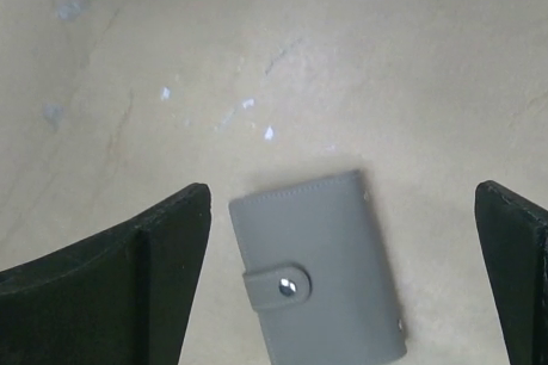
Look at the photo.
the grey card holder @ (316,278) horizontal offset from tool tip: left: 0.5 inches
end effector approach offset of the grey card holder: 0.8 inches
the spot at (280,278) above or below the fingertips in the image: below
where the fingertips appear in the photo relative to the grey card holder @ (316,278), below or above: above
